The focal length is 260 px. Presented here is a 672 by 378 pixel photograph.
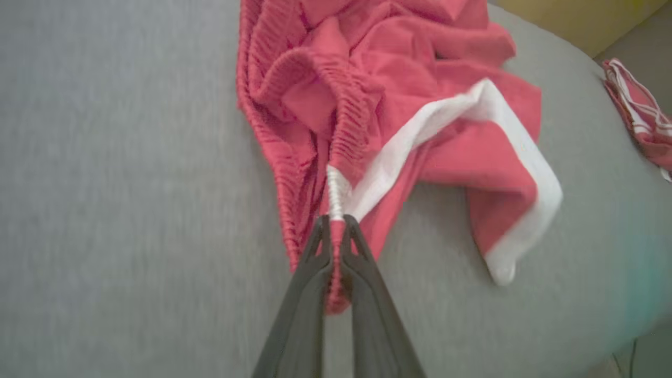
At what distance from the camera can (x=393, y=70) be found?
0.156 metres

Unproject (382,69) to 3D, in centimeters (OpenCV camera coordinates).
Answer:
(2.8, -7.9, 15.4)

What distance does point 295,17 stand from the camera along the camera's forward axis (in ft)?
0.465

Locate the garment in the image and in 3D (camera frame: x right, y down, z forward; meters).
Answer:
[399, 104], at (0.036, -0.054, 0.144)

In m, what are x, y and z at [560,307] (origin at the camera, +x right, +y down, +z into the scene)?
(0.168, 0.080, 0.184)

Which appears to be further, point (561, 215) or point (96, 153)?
point (561, 215)

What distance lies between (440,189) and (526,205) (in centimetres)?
4.8

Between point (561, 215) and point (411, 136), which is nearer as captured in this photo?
point (411, 136)

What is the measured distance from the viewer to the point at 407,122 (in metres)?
0.128

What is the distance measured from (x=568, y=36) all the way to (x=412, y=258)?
32.40 inches

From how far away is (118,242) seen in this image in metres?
0.102

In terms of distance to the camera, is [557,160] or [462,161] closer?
[462,161]

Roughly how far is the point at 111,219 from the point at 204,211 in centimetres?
3.6

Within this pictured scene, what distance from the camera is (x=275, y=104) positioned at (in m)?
0.128

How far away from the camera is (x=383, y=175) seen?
123 mm

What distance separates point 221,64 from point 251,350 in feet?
0.492

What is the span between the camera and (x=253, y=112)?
4.97 inches

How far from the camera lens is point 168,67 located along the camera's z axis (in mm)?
133
